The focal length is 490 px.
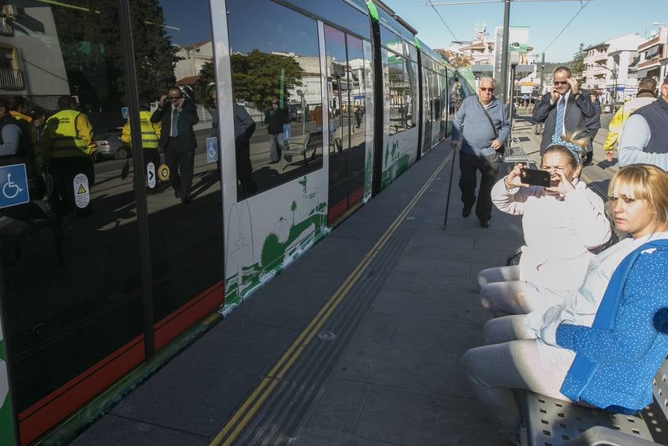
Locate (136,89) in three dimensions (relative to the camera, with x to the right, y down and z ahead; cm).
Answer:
(-107, -74, 267)

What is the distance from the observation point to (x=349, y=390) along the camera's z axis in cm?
325

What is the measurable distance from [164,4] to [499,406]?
112 inches

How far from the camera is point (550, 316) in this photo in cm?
246

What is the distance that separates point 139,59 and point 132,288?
127 centimetres

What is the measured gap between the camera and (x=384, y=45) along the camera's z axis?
8219mm

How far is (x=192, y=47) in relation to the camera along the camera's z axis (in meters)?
3.10

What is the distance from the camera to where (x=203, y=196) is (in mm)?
3305

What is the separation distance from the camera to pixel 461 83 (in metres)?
26.4

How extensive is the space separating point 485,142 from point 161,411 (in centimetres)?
509

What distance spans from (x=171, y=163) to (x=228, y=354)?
147 centimetres

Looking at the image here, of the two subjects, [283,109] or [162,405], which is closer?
[162,405]

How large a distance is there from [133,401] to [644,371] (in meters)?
2.72

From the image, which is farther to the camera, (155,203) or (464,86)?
(464,86)

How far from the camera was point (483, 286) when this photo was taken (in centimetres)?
338

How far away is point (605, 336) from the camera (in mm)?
2015

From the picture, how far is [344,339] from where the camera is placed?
153 inches

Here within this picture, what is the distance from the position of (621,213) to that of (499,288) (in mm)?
1257

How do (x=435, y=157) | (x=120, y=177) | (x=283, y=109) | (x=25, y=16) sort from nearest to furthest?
1. (x=25, y=16)
2. (x=120, y=177)
3. (x=283, y=109)
4. (x=435, y=157)

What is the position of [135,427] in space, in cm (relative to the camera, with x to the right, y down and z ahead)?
(-109, 111, 288)

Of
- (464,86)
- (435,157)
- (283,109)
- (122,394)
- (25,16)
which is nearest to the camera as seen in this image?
(25,16)

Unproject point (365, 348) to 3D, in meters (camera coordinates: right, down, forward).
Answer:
(0.24, 0.91, 3.75)

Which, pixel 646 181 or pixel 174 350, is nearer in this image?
pixel 646 181
